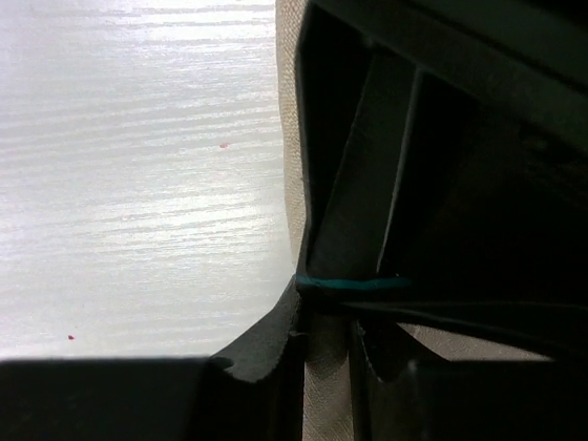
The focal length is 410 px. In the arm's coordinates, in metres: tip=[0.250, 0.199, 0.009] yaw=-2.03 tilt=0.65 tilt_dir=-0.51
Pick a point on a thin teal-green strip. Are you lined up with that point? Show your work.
Thin teal-green strip: pixel (350, 285)
Spot straight below the gripper: (326, 288)
Gap right in the image ≈ 0.004 m
Gap up in the image ≈ 0.019 m
Image right, in the arm's axes = (cos(yaw), sin(yaw)) = (cos(-2.03), sin(-2.03)) = (-0.443, -0.896)
Image up, in the arm's axes = (-sin(yaw), cos(yaw)) = (0.896, -0.443)
Move = gap right × image right + gap up × image up = 0.004 × (-0.443, -0.896) + 0.019 × (0.896, -0.443) = (0.015, -0.012) m
Goal = tip + move = (0.250, 0.199) + (0.015, -0.012) = (0.265, 0.187) m
Distance to move = √(0.015² + (-0.012)²) = 0.019 m
Lined up (within 0.02 m)? 0.019 < 0.02, so yes
